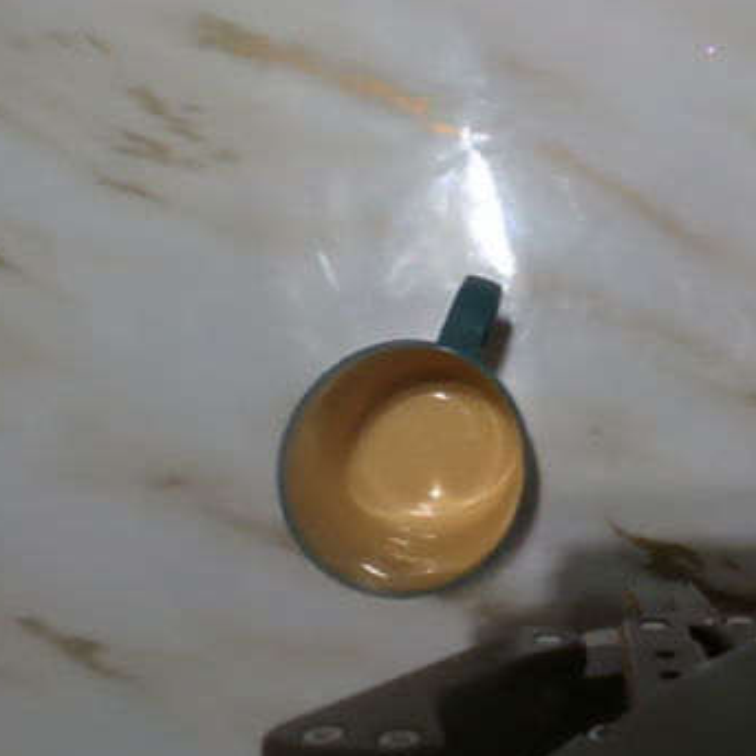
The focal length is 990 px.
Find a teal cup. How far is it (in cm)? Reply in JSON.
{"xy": [408, 470], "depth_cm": 42.3}
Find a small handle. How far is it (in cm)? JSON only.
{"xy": [472, 314], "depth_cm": 33.6}
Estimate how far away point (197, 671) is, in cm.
42.8
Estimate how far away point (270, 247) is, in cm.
42.6
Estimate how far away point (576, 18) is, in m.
0.421
